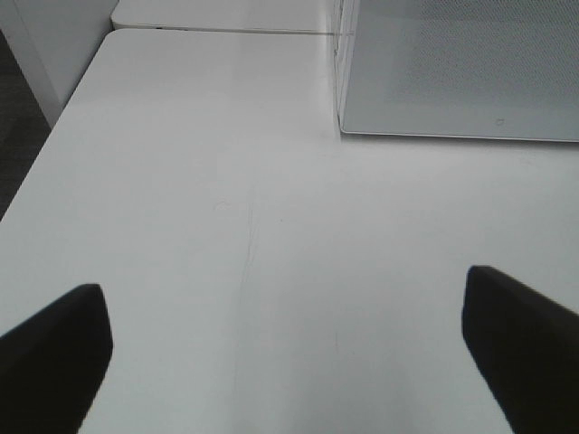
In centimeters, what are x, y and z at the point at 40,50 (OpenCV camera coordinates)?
(-28.5, -17.0, 52.0)

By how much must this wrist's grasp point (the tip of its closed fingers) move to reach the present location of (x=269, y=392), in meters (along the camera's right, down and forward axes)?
(-0.014, 0.121, 0.230)

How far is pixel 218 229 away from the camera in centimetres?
45.4

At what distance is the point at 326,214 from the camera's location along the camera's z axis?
1.536 feet

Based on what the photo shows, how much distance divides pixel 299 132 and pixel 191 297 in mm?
247

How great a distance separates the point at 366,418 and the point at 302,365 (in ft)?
0.20

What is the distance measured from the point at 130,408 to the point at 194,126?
0.33 meters

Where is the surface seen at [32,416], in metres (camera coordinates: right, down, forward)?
(-0.049, 0.042, 0.087)

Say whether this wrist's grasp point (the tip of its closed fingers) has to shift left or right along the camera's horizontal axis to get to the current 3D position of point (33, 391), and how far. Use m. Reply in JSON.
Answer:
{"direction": "left", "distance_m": 0.049}

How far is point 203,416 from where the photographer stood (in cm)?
34.0

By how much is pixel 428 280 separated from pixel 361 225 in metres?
0.08

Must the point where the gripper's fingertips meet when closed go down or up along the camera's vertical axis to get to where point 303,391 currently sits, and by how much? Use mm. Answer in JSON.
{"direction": "down", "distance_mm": 121}

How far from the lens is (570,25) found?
0.42 m

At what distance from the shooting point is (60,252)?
0.43m

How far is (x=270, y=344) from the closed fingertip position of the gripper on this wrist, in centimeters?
27.2

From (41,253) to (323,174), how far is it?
11.68 inches

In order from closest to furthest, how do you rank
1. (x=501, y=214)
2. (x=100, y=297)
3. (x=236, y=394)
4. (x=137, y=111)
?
(x=100, y=297)
(x=236, y=394)
(x=501, y=214)
(x=137, y=111)

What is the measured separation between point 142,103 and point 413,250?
1.260ft

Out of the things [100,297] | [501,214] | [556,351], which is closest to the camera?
[556,351]

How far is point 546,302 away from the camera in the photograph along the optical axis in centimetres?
9.7

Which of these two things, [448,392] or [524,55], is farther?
[524,55]

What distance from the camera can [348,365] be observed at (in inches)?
14.41

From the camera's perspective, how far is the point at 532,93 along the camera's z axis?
0.48m

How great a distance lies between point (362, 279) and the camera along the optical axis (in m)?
0.42

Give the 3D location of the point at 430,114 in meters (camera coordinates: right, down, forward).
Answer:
(0.161, -0.094, 0.507)

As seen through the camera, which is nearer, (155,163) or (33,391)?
(33,391)

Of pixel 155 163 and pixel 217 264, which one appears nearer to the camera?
pixel 217 264
